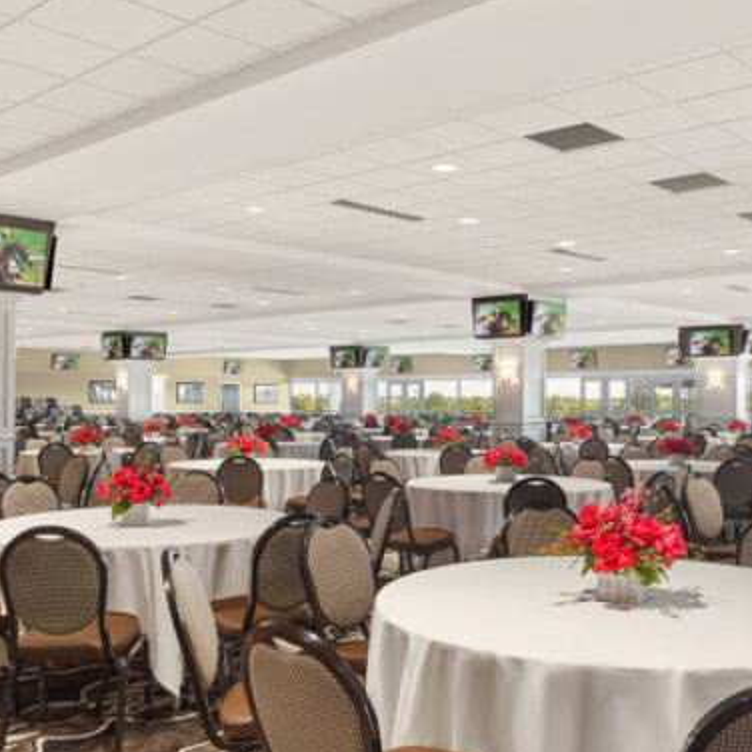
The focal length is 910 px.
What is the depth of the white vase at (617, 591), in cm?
266.8
